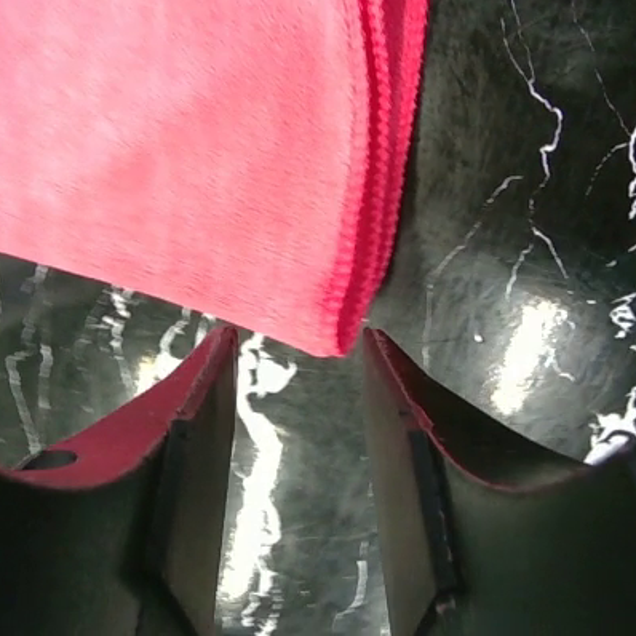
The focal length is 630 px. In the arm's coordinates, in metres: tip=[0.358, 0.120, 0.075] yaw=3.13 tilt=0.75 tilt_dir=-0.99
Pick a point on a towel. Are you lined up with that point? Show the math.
Towel: at (136, 80)
Going straight down, the gripper lands at: (378, 281)
Gap right in the picture ≈ -0.088 m
Gap up in the picture ≈ 0.061 m
Picture right, in the arm's axes = (cos(yaw), sin(yaw)) = (cos(3.13), sin(3.13)) = (-1.000, 0.012)
Picture up, in the arm's axes = (-sin(yaw), cos(yaw)) = (-0.012, -1.000)
Move = gap right * picture right + gap up * picture up = -0.088 * (-1.000, 0.012) + 0.061 * (-0.012, -1.000) = (0.087, -0.062) m
Target = tip + move = (0.358, 0.120) + (0.087, -0.062) = (0.445, 0.058) m
Distance to move = sqrt(0.087^2 + (-0.062)^2) = 0.107 m
Lined up (within 0.02 m)? 0.107 >= 0.02, so no
